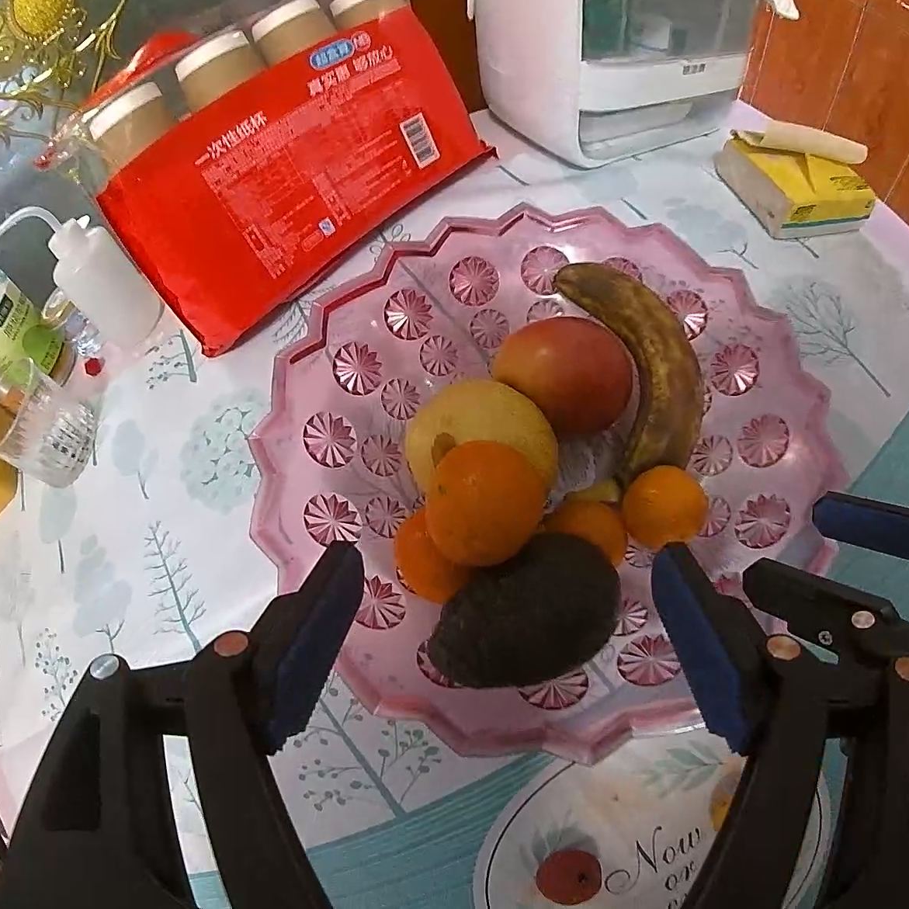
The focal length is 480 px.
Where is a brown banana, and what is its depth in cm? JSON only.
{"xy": [660, 382], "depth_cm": 22.6}
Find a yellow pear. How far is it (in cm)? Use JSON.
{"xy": [481, 428], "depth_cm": 20.0}
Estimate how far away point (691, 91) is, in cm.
32.0
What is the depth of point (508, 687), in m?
0.167
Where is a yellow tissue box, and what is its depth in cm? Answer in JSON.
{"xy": [800, 192], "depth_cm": 30.1}
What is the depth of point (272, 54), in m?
0.224
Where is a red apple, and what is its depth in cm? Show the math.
Position in the image: (561, 374)
Edges: (522, 327), (620, 417)
Apparent span = √((620 - 522)² + (417 - 327)²) = 133 px
Real span ≈ 6.5 cm
Depth = focal length × real span / apparent span = 480 × 6.5 / 133 = 23.5 cm
